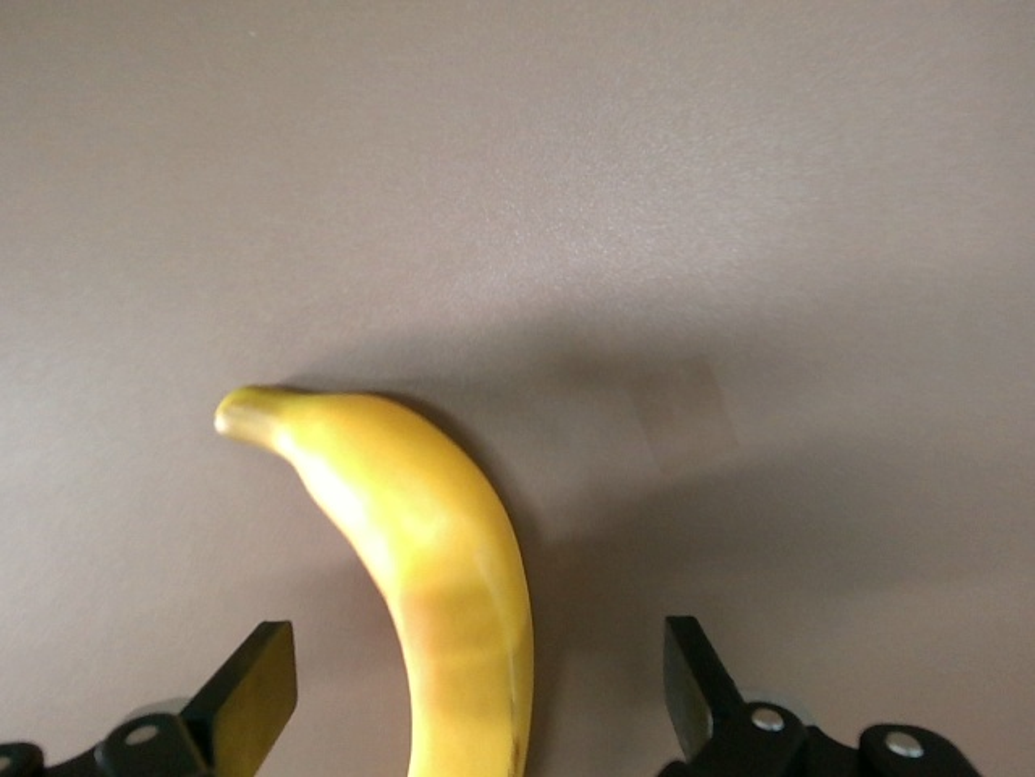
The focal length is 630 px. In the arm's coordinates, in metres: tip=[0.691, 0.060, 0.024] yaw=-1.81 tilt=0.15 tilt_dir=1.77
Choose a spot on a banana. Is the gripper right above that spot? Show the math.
Banana: pixel (437, 567)
Spot straight below the gripper: (483, 632)
Gap right in the picture: about -0.011 m
Gap up in the picture: about 0.018 m
Picture right, in the arm's axes = (cos(yaw), sin(yaw)) = (cos(-1.81), sin(-1.81)) = (-0.237, -0.972)
Picture up, in the arm's axes = (-sin(yaw), cos(yaw)) = (0.972, -0.237)
Move = gap right * picture right + gap up * picture up = -0.011 * (-0.237, -0.972) + 0.018 * (0.972, -0.237) = (0.020, 0.006) m
Goal = tip + move = (0.691, 0.060) + (0.020, 0.006) = (0.711, 0.066) m
Length of the move = sqrt(0.020^2 + 0.006^2) = 0.021 m
Lined up (within 0.02 m)? 0.021 >= 0.02, so no
